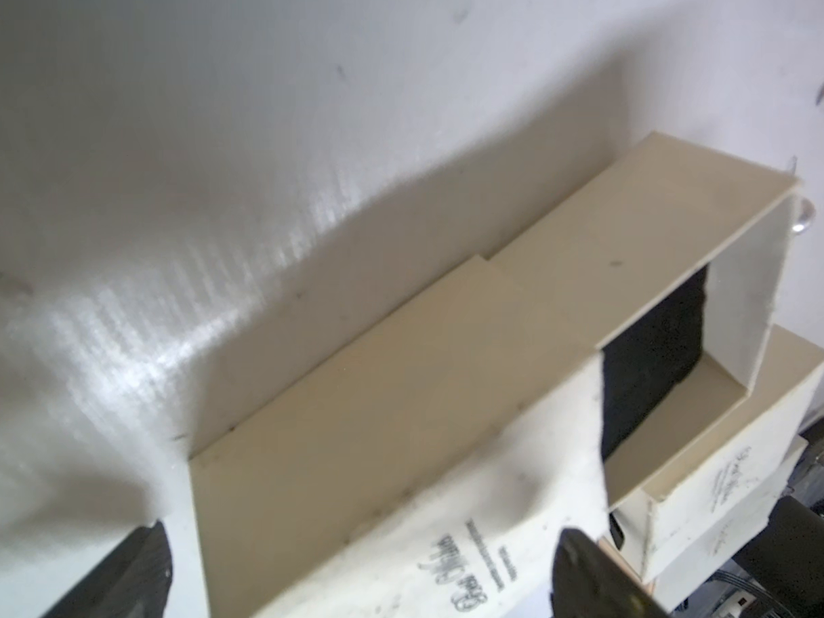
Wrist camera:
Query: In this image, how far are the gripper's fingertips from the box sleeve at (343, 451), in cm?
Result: 2.5 centimetres
